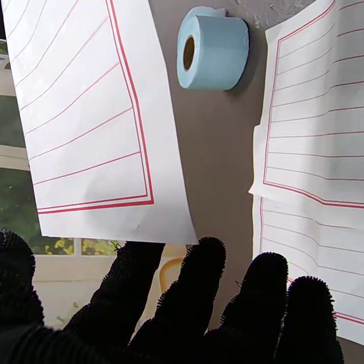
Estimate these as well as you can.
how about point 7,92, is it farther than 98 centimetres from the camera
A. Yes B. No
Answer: B.
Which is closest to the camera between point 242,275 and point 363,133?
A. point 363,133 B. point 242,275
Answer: A.
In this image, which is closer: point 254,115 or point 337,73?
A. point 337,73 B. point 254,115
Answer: A.
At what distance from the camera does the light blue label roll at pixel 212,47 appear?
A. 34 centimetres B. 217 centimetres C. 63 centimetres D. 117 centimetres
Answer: A.
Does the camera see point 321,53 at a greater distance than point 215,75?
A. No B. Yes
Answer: A.
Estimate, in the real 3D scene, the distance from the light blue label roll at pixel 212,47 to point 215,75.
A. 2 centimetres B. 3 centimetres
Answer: B.
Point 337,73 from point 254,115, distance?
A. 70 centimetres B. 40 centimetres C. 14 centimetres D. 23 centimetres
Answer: C.
